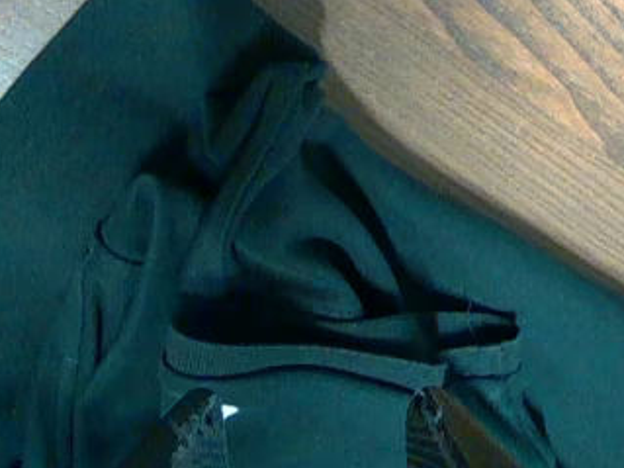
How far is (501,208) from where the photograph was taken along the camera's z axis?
0.896ft

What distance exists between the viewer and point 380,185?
0.255 meters

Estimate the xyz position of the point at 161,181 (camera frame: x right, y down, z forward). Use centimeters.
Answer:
(-5.5, -2.0, 23.1)

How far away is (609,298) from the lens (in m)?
0.295

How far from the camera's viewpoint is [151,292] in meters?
0.238

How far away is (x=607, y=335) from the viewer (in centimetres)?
29.7

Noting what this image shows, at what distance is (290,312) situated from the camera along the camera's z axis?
0.831 feet

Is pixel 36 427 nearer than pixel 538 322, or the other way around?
pixel 36 427

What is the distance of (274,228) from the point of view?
0.245 m

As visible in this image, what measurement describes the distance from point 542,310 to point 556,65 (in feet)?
0.353

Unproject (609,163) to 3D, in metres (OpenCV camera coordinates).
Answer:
(0.133, -0.032, 0.282)

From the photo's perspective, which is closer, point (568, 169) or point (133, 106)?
point (133, 106)

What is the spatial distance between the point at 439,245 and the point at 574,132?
7.9 centimetres

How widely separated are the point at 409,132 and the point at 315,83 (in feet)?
0.147

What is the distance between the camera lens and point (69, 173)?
0.227 metres

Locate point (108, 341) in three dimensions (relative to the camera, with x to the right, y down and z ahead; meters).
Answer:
(-0.076, 0.040, 0.241)

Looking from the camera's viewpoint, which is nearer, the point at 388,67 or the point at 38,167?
the point at 38,167

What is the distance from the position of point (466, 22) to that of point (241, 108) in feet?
0.323

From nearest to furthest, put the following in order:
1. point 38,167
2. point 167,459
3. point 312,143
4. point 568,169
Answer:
point 167,459 < point 38,167 < point 312,143 < point 568,169

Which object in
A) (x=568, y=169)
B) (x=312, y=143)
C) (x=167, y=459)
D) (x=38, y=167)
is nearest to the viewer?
(x=167, y=459)

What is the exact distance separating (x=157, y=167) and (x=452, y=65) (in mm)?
124

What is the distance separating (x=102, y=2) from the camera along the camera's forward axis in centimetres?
21.7

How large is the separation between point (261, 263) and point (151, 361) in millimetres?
55
